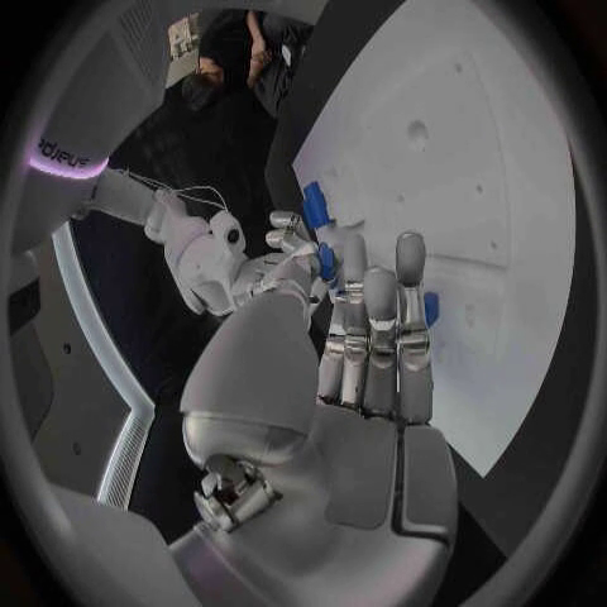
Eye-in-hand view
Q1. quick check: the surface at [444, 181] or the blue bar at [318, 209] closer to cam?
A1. surface at [444, 181]

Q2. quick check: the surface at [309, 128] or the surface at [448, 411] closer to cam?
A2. surface at [448, 411]

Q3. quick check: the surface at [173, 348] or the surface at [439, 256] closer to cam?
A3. surface at [439, 256]

